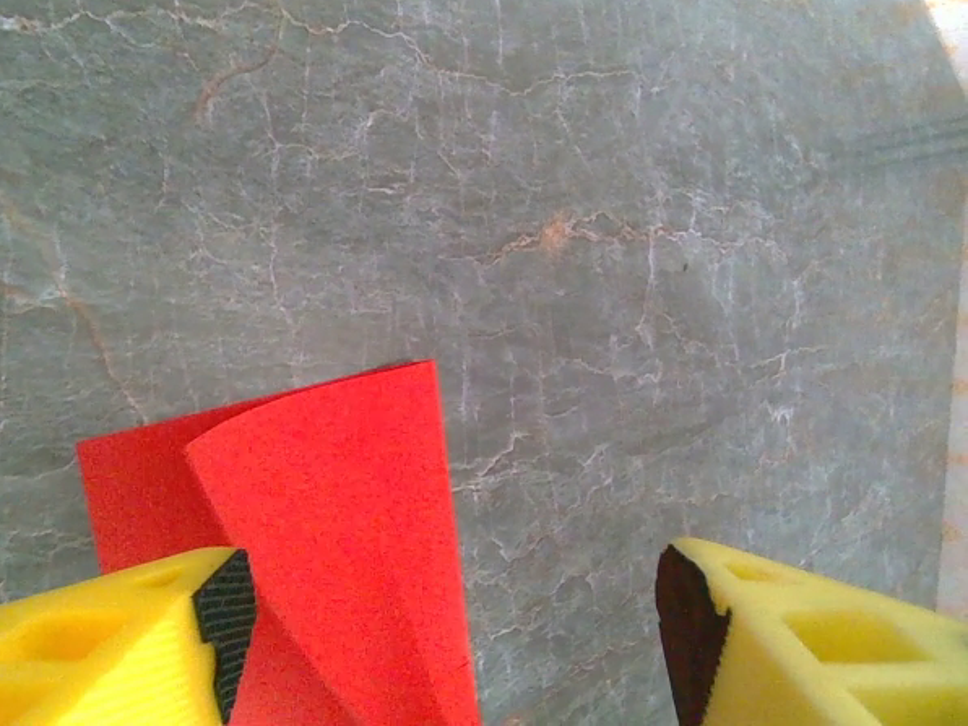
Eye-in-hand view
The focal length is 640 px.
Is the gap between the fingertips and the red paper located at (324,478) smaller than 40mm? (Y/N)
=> N.
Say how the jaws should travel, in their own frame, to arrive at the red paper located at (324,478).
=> Left by 33mm, down by 34mm and forward by 65mm.
